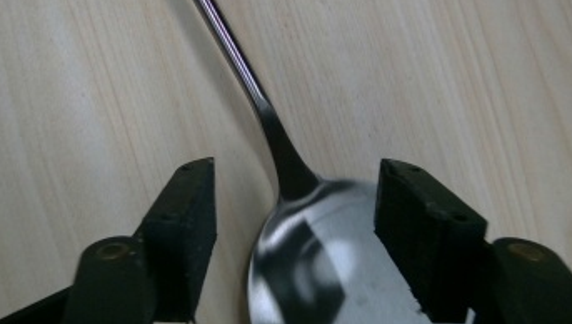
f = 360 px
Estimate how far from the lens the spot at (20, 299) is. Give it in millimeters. 125mm.
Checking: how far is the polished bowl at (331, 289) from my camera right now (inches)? The polished bowl at (331, 289) sits about 5.1in away.
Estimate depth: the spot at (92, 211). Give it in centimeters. The spot at (92, 211) sits about 13.0cm away.
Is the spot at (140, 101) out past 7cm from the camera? yes
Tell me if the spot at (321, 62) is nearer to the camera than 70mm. no
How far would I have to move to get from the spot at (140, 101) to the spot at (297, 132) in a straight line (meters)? It's about 0.061m.
